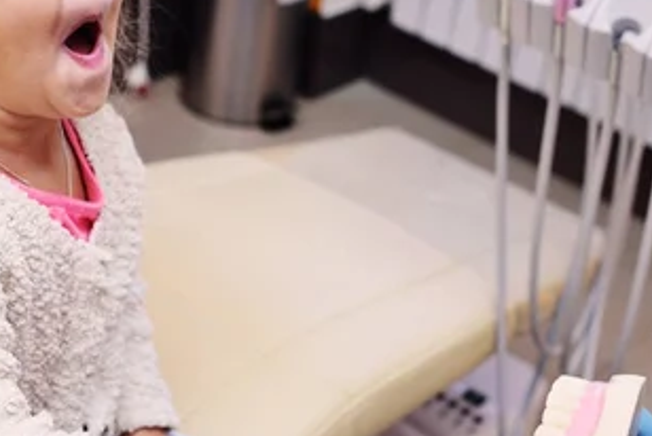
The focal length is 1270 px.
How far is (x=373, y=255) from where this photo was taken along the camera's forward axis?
1.80 metres

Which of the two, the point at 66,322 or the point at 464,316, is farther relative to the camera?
the point at 464,316

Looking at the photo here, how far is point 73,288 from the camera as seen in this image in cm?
110

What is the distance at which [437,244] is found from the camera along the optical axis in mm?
1897

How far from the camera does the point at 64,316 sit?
3.62 feet

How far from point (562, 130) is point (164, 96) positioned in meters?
0.91

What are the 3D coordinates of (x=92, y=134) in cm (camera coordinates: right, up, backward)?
(-22, 8, -122)

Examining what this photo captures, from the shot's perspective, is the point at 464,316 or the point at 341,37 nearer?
the point at 464,316

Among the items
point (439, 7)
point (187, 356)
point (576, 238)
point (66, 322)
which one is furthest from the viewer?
point (439, 7)

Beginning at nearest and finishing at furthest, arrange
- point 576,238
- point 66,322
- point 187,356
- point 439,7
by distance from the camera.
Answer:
point 66,322, point 187,356, point 576,238, point 439,7

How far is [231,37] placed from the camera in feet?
9.09

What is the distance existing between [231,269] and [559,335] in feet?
1.65

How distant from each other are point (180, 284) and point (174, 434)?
0.36m

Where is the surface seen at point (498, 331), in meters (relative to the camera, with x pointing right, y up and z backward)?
(0.24, -0.16, -1.76)

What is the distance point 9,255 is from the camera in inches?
40.5

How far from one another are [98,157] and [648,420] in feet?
1.85

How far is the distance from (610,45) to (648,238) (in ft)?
0.92

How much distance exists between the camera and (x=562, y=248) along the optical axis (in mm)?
1928

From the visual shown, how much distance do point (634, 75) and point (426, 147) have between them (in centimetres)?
74

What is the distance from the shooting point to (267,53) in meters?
2.79

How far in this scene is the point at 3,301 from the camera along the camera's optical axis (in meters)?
1.02

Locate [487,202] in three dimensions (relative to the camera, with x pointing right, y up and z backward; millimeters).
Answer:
(265, 26, -2060)
